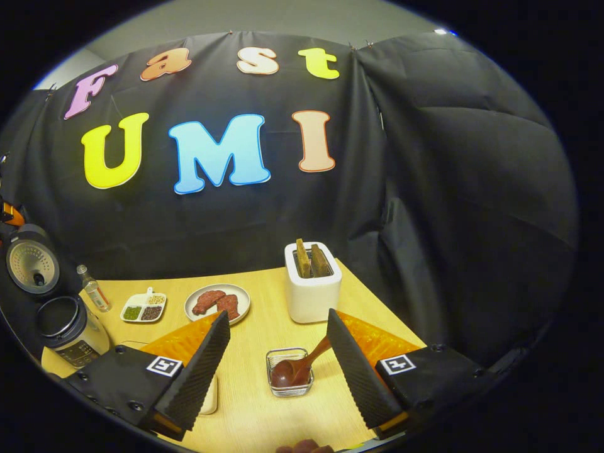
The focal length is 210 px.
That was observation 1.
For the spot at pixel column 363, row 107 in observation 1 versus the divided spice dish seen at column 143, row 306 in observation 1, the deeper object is the spot at pixel column 363, row 107 in observation 1.
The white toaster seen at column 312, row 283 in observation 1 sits 441 mm from the camera.
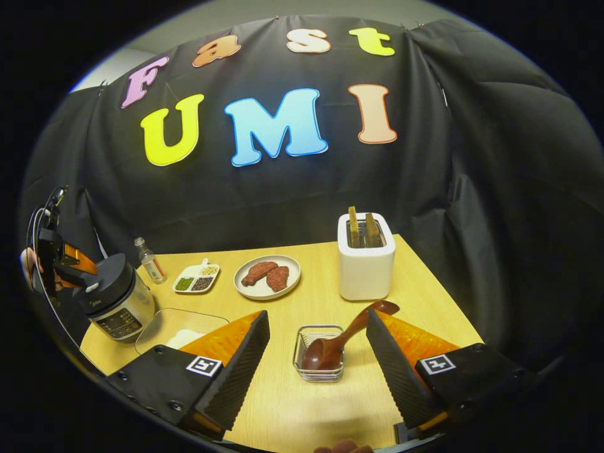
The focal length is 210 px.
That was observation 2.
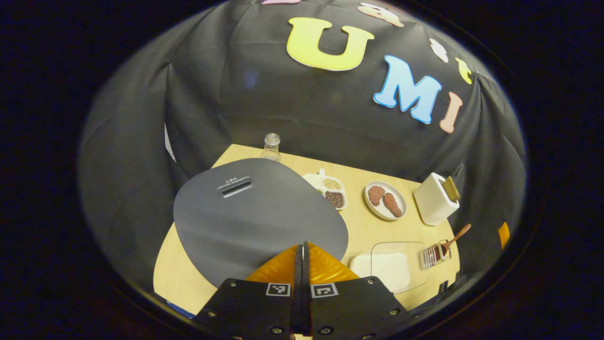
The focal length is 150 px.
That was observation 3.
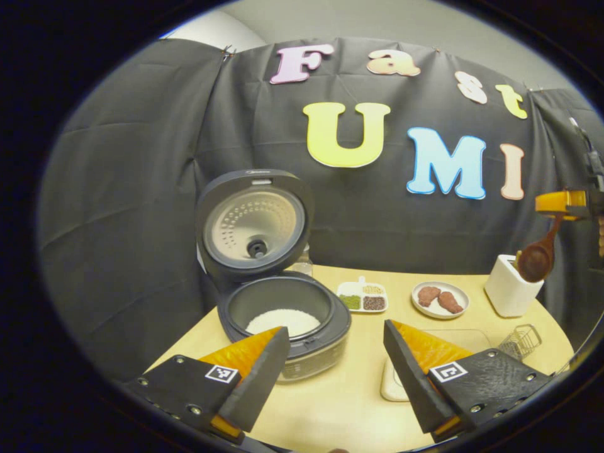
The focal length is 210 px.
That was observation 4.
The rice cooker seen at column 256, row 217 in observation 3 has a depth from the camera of 196 mm.
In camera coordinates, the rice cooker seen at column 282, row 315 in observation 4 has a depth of 452 mm.
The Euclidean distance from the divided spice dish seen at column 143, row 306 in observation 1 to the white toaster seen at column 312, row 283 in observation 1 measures 558 mm.
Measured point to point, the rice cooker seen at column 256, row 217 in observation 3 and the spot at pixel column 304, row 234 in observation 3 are 71 mm apart.
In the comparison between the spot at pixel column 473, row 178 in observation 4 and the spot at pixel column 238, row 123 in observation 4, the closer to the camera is the spot at pixel column 473, row 178 in observation 4.
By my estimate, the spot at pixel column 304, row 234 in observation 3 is 186 mm from the camera.
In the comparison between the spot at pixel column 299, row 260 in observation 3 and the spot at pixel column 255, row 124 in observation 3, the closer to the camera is the spot at pixel column 299, row 260 in observation 3.
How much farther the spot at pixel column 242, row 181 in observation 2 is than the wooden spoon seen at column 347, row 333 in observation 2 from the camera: 499 mm.
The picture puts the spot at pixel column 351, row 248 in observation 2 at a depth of 419 mm.
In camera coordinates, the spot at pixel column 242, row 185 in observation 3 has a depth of 232 mm.
